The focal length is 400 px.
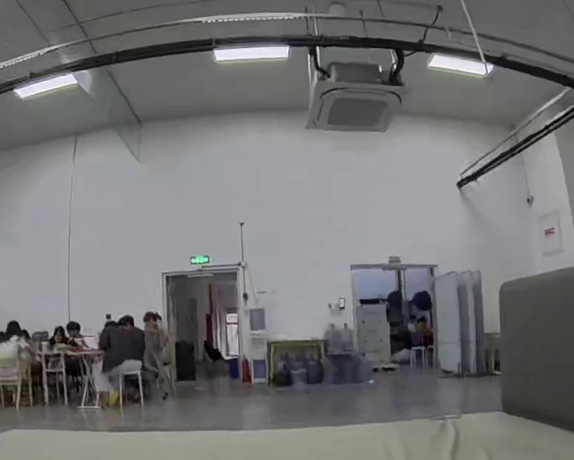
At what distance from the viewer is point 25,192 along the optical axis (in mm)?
7487

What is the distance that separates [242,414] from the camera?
4118 mm

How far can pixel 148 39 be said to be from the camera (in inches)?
215.89

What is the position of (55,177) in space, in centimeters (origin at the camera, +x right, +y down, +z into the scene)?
(-474.7, -136.1, 760.1)

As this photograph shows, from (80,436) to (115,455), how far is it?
1.075 ft

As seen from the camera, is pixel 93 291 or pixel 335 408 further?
pixel 93 291

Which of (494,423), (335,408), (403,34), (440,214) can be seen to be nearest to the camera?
(494,423)

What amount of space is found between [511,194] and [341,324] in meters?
4.841

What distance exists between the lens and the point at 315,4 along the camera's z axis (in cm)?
525.3

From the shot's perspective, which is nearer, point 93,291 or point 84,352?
point 84,352

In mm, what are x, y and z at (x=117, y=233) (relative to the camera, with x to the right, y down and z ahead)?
(-3246, -43, 7357)

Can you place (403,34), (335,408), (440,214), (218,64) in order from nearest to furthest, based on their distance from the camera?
(335,408)
(403,34)
(218,64)
(440,214)

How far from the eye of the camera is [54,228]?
731.3cm

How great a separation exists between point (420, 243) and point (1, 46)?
25.941 ft

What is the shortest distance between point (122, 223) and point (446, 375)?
6.706 m

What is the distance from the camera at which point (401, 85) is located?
419.9 cm

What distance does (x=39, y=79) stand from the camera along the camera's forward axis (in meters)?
3.807

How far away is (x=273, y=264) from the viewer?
24.184 feet

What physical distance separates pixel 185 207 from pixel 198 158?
1035 millimetres

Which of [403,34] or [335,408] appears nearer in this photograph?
[335,408]

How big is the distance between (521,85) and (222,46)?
5957 mm

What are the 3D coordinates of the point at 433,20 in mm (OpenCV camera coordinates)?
(2088, -3158, 5262)

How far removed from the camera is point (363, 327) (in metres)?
7.530
